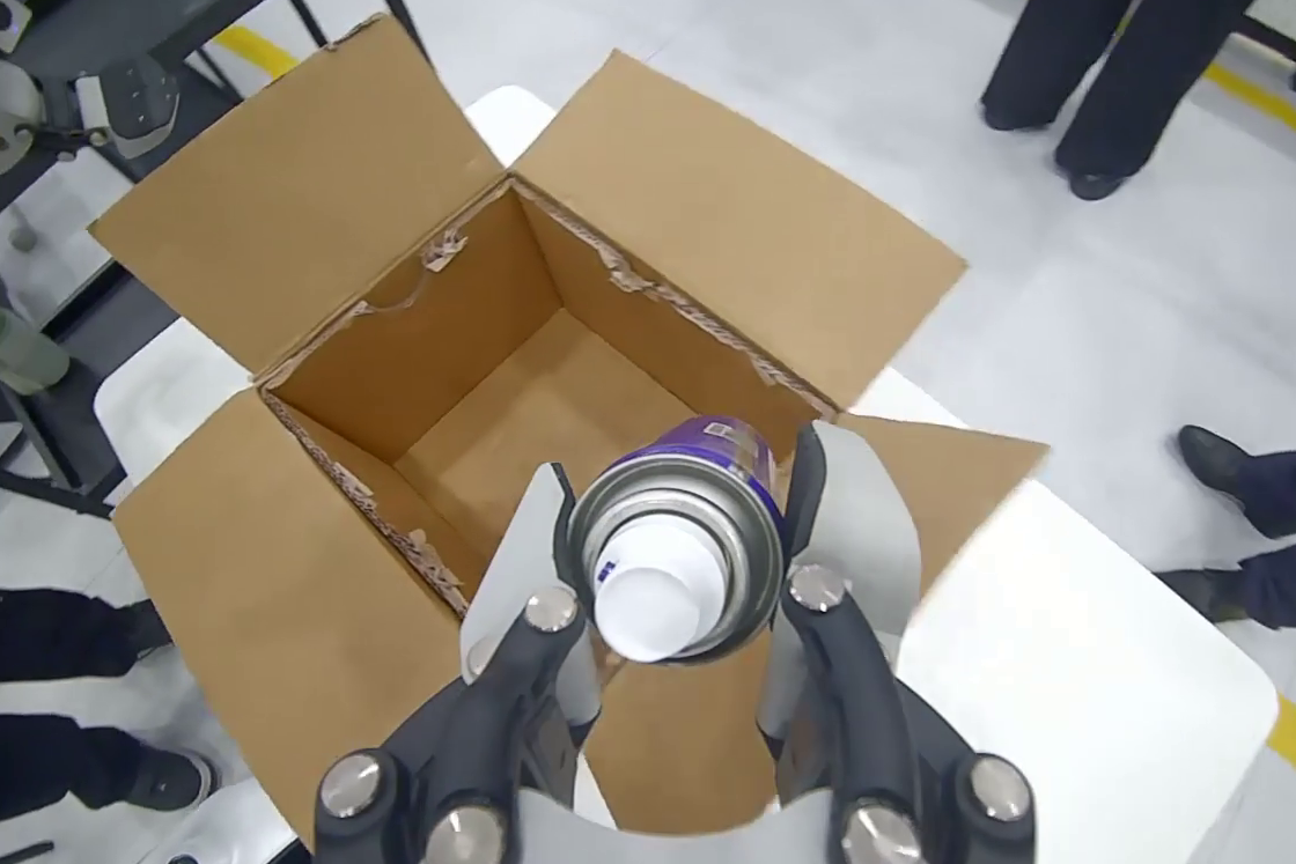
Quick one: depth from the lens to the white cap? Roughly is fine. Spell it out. Eighty-five millimetres
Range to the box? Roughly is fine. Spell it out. Four hundred twenty-three millimetres
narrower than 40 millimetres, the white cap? Yes
